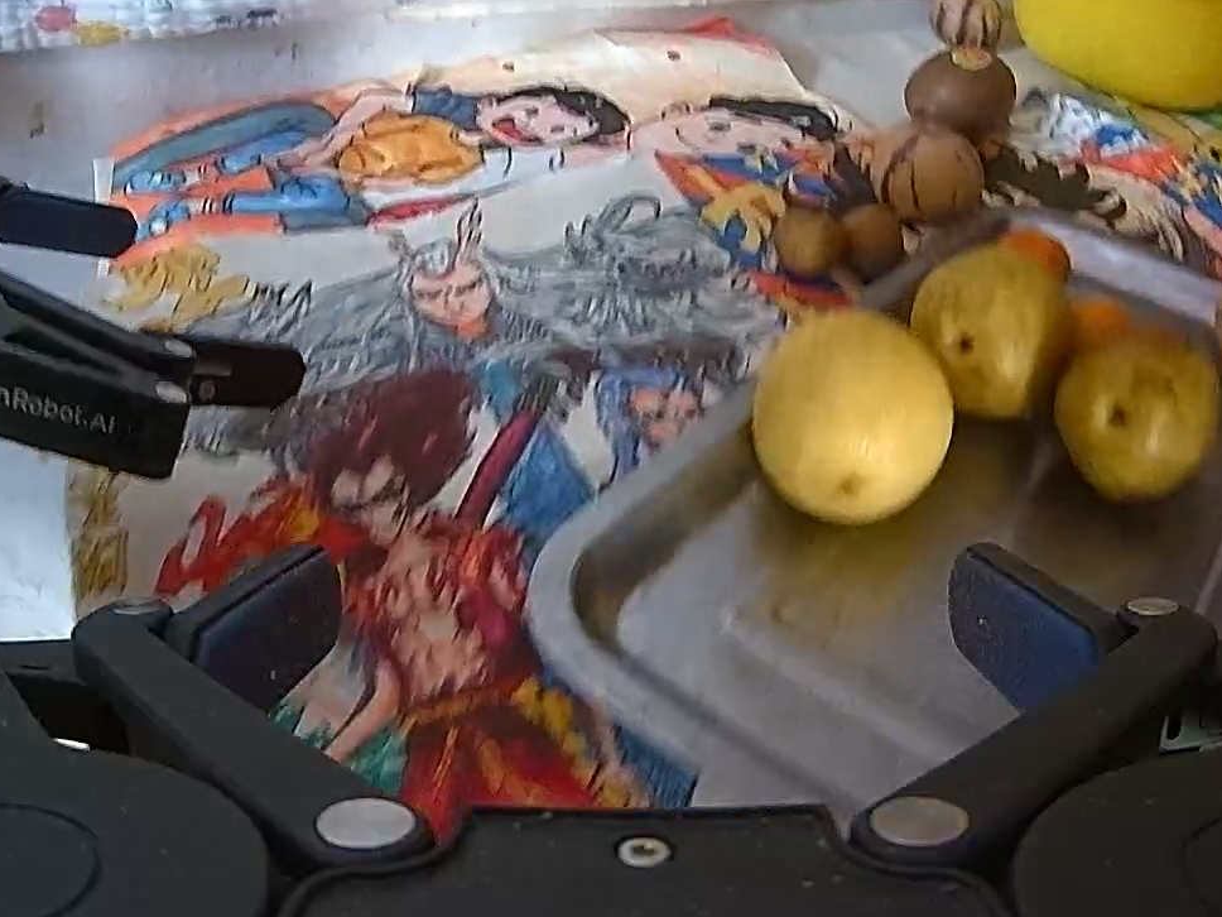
Query: Check which of the yellow-green fruit seen at [855, 419] and the yellow bowl is farther from the camera. Tell me briefly.
Result: Farther: the yellow bowl
